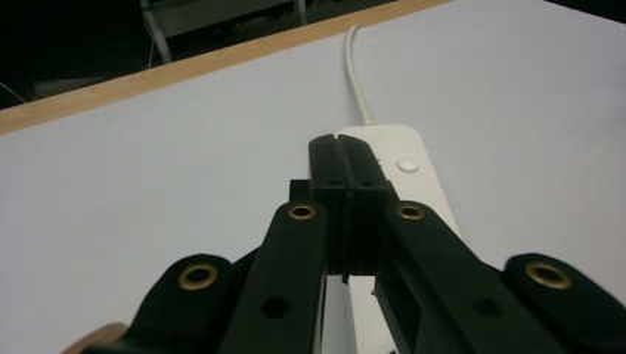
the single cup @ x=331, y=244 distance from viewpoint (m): no single cup in view
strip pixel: x=412, y=170
